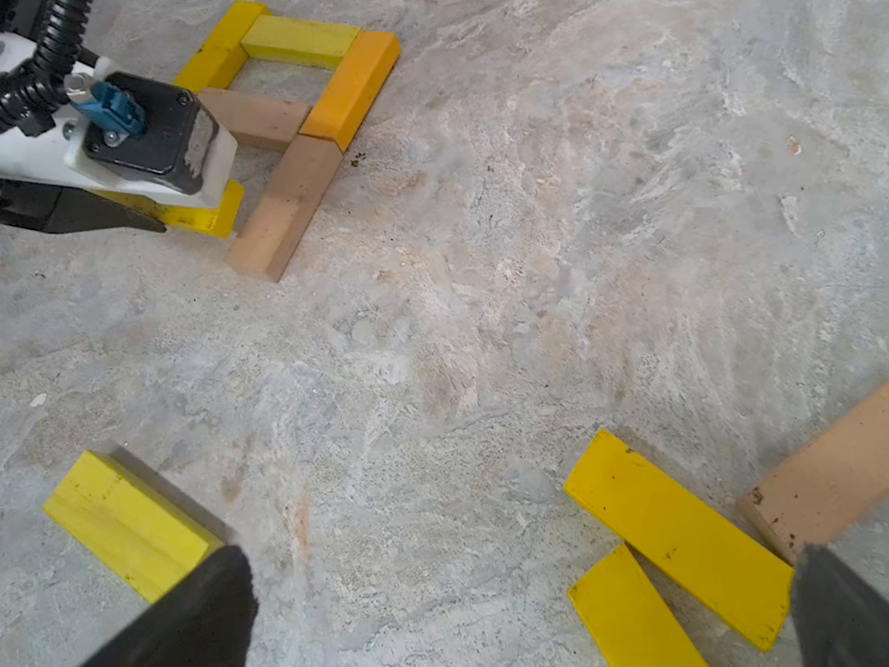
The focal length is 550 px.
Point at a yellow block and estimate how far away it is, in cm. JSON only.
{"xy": [703, 551], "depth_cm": 21.8}
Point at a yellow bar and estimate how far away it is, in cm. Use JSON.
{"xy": [123, 521], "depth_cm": 25.6}
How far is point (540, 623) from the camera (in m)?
0.227
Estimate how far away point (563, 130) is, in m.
0.344
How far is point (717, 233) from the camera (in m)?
0.295
